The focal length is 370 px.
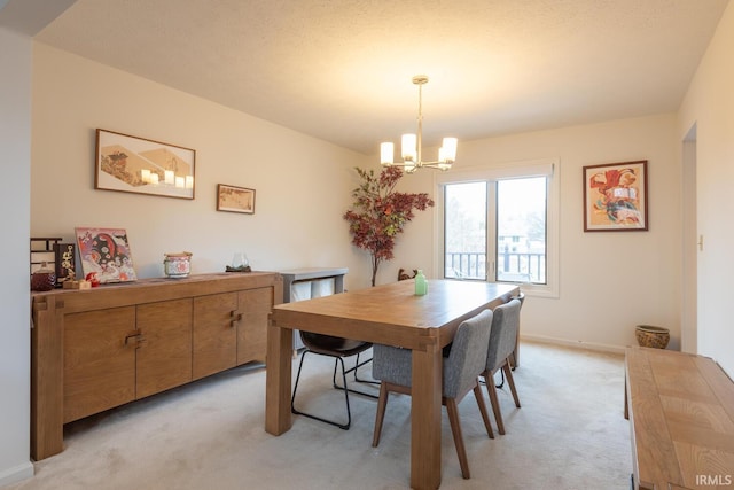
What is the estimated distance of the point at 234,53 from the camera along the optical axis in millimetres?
2570

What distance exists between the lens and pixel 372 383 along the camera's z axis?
3.06 meters

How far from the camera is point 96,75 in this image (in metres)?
2.71

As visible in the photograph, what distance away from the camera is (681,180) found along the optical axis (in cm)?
348

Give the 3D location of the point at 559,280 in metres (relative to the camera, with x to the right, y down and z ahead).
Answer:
(2.22, 0.41, 4.30)

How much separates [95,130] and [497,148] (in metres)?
4.09

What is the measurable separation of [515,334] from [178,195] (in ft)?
9.79

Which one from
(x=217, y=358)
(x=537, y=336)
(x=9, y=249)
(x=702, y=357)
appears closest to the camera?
(x=9, y=249)

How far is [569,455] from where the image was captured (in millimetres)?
2041

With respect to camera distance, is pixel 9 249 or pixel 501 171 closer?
pixel 9 249

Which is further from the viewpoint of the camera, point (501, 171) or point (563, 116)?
point (501, 171)

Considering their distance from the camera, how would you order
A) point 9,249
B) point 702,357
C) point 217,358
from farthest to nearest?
1. point 217,358
2. point 702,357
3. point 9,249

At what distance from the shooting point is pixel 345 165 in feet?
17.2

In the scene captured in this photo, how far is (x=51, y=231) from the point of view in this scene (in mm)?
2500

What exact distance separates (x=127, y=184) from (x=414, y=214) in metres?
3.47

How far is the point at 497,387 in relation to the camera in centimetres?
303

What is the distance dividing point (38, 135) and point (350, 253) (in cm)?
359

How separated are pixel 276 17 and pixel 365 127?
2.17 m

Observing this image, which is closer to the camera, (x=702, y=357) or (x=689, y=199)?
(x=702, y=357)

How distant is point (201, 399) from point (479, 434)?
1963 millimetres

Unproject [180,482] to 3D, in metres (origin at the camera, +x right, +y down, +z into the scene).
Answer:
(-0.89, 1.13, 1.78)

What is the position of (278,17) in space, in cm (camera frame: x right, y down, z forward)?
(-52, -132, 216)

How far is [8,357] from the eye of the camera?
1.77 meters
